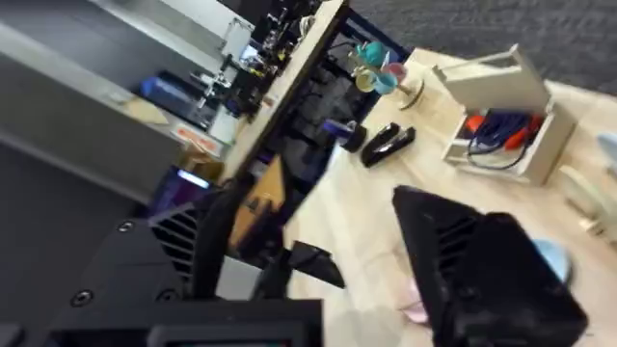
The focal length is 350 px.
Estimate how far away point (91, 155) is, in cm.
243.4
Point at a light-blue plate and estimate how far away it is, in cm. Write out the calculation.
Position in the image: (553, 252)
Edge pixels: (544, 240), (569, 274)
Size in pixels = √((569 - 544)² + (274 - 240)²) = 42 px
True size ≈ 4.9 cm
Distance = focal length · true size / size in pixels = 350 · 4.9 / 42 = 40.8 cm
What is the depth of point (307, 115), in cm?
551.8
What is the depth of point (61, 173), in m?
2.205
